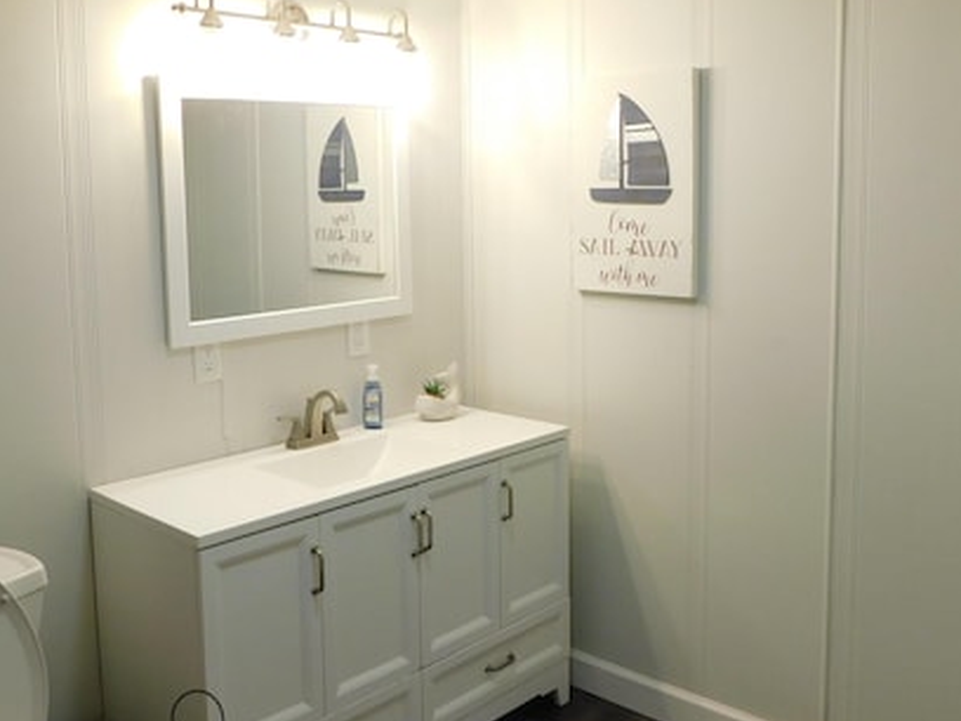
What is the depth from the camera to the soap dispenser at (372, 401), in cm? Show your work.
Edges: (372, 364), (372, 429)
Physical span parallel to the image plane ≈ 20.5 cm
Span in pixels = 429 − 364 = 65 px
Focal length ≈ 1000 px
Distance from the camera = focal length × physical span / span in pixels = 1000 × 20.5 / 65 = 315.4 cm
